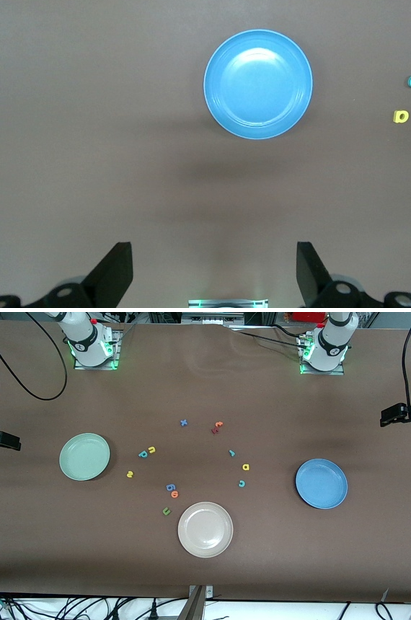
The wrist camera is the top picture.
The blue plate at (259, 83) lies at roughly 52 centimeters from the camera.
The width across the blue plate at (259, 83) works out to 20 centimeters.
